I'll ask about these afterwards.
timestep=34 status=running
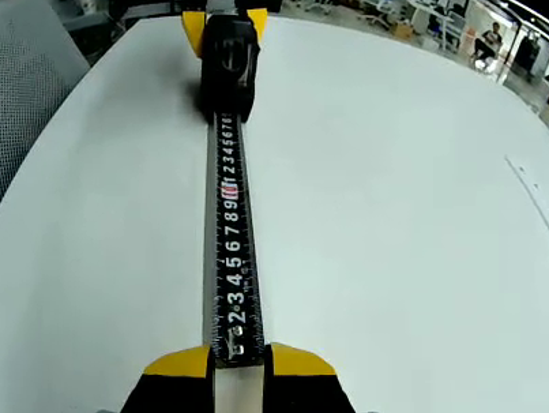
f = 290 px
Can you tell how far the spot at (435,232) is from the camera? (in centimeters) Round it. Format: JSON {"value_cm": 20}
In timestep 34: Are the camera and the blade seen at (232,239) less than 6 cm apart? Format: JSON {"value": false}
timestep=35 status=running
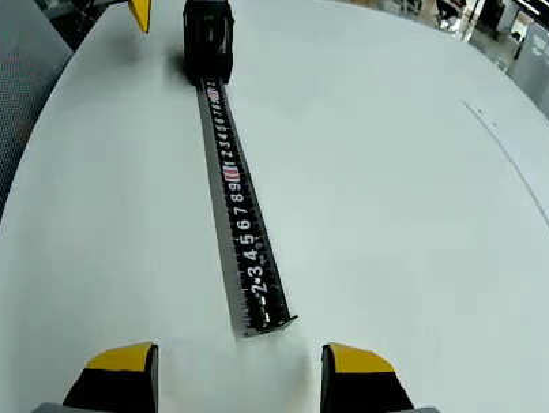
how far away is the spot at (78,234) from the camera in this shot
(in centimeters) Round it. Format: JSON {"value_cm": 15}
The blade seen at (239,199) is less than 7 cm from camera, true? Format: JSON {"value": false}
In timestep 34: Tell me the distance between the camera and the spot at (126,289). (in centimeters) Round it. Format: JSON {"value_cm": 14}
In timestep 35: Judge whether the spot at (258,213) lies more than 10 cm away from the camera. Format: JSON {"value": true}
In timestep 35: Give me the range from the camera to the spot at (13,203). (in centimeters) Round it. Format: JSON {"value_cm": 15}
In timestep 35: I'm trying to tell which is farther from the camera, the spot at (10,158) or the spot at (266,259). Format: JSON {"value": "spot at (10,158)"}
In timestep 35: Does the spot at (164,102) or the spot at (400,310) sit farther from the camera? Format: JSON {"value": "spot at (164,102)"}
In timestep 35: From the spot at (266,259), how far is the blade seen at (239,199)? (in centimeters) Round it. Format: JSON {"value_cm": 4}
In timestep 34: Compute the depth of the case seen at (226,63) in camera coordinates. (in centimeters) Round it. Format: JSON {"value_cm": 21}
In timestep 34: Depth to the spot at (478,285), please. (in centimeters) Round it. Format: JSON {"value_cm": 18}
